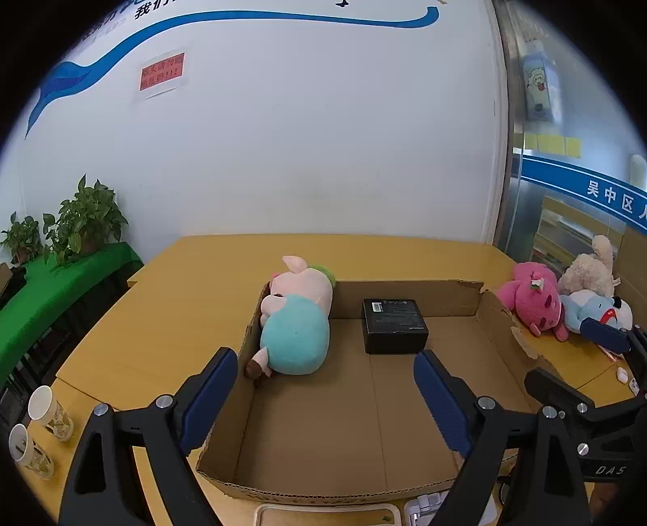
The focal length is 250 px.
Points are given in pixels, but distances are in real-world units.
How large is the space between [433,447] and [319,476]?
0.462ft

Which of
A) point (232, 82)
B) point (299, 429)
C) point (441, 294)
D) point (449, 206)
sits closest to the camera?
point (299, 429)

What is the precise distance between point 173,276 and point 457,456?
2.421 feet

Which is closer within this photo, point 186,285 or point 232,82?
point 186,285

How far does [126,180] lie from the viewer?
0.77 metres

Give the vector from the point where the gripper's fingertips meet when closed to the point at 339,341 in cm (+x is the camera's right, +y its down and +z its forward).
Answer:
(2.3, 7.1, 27.7)

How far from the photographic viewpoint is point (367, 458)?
0.746 feet

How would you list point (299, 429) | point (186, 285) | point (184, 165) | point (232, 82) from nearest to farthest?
point (299, 429) → point (186, 285) → point (232, 82) → point (184, 165)

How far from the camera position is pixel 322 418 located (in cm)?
27.8

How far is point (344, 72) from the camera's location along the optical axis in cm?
64.7

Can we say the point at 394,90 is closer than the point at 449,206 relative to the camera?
Yes

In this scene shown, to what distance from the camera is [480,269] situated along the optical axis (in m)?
0.70

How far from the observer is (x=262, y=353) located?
29.1 centimetres

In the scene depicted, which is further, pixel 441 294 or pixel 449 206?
pixel 449 206

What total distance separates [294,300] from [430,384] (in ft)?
0.85

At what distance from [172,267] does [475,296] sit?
0.81m

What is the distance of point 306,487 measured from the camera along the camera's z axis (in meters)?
0.20

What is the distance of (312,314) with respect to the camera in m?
0.32

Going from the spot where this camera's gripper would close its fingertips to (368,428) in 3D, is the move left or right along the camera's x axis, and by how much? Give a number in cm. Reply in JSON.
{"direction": "right", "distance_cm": 5.3}

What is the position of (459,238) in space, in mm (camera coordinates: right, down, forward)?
(575, -169, 955)

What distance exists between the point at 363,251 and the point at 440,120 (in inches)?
23.49

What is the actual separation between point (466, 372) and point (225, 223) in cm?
91.7

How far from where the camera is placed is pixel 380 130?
0.75 metres

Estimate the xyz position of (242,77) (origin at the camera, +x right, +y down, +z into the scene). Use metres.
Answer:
(-0.297, -0.718, 0.636)

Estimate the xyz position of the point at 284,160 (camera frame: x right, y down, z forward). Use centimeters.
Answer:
(-14.5, -41.4, 80.2)

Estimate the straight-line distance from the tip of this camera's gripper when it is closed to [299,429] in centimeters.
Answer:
20.1

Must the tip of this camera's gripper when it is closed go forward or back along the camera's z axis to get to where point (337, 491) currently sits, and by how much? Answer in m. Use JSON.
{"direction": "forward", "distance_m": 0.061}
